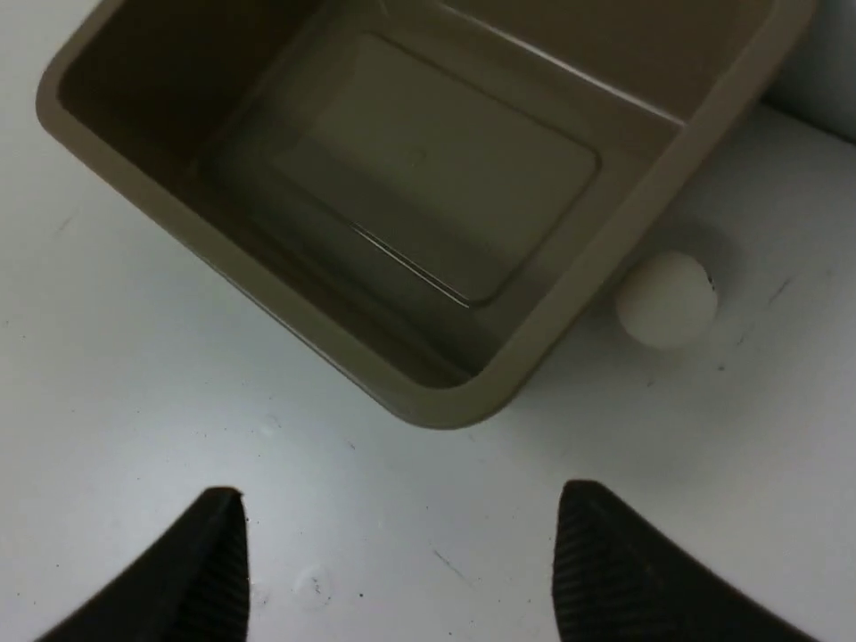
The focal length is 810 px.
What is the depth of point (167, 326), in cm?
45.7
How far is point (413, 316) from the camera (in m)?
0.408
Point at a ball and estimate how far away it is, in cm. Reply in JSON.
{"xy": [667, 299], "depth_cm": 33.8}
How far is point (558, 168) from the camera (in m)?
0.412
